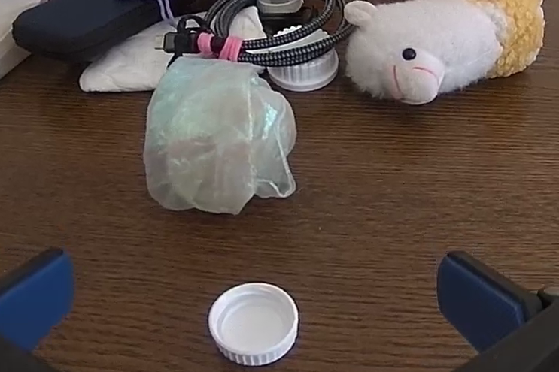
The span of the white cap @ <254, 318> from edge to edge is 1.2 inches.
Of the plush lamb and the white cap @ <254, 318>, the one sitting further away is the plush lamb.
